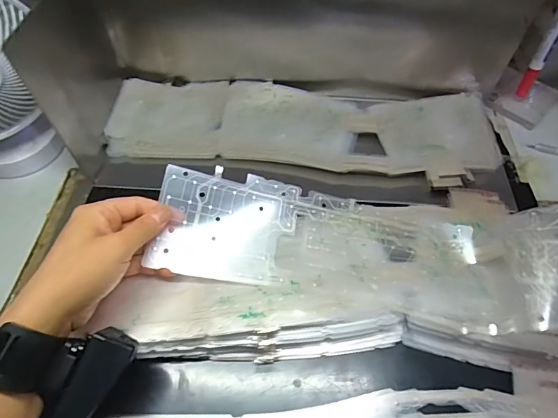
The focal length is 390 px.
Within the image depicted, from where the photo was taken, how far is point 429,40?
45.8 centimetres

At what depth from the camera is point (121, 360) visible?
0.283m

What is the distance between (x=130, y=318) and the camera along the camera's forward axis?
32.0cm

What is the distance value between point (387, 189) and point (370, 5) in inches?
8.10

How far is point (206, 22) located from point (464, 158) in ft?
1.116

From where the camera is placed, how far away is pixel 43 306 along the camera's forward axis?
260 millimetres

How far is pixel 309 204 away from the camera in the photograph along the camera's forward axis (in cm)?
37.7

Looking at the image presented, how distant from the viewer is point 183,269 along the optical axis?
13.18 inches

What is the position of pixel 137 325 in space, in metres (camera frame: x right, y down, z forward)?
(-0.113, 0.093, 0.318)

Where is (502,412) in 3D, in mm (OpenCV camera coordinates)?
(179, 163, 311)

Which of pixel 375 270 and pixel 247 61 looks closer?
pixel 375 270

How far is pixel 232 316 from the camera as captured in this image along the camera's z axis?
32.0 cm

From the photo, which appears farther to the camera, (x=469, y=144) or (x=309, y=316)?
(x=469, y=144)

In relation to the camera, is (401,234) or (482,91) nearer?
(401,234)

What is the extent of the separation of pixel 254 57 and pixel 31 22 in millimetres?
239

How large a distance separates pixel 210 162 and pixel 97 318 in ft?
0.685

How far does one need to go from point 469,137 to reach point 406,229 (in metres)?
0.175

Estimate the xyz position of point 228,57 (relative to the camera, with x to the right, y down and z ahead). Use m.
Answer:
(-0.063, -0.189, 0.493)

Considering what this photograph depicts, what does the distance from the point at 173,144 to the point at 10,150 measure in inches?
6.78

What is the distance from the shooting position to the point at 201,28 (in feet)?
1.545

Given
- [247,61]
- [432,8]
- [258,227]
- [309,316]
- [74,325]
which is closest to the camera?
[74,325]

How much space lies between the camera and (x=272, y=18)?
1.489 feet

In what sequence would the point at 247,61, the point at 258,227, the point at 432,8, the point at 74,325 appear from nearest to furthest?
the point at 74,325
the point at 258,227
the point at 432,8
the point at 247,61
